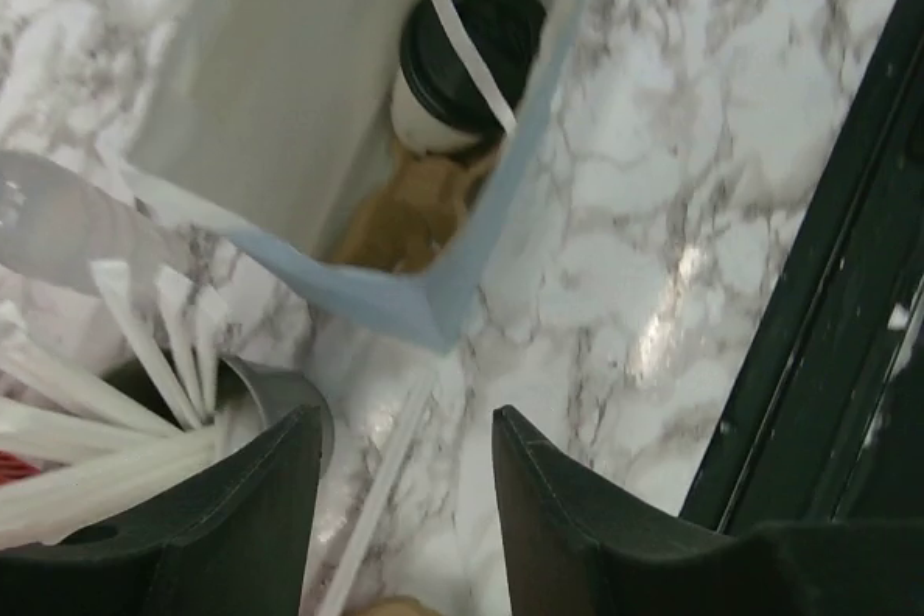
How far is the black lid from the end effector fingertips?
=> 0.277 metres
